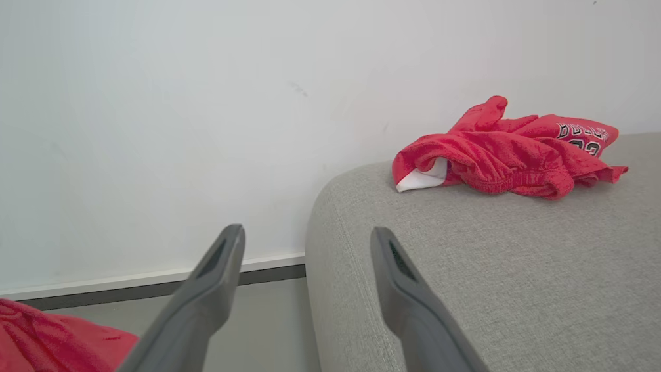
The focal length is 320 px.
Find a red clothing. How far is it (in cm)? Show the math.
Position in the image: (529, 155)
Endpoints: (414, 142), (602, 151)
Size in pixels = √((602 - 414)² + (151 - 142)²) = 188 px
True size ≈ 19.2 cm
Depth = focal length × true size / size in pixels = 320 × 19.2 / 188 = 32.7 cm
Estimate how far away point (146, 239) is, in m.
0.666
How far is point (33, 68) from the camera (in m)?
0.479
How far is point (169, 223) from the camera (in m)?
0.652
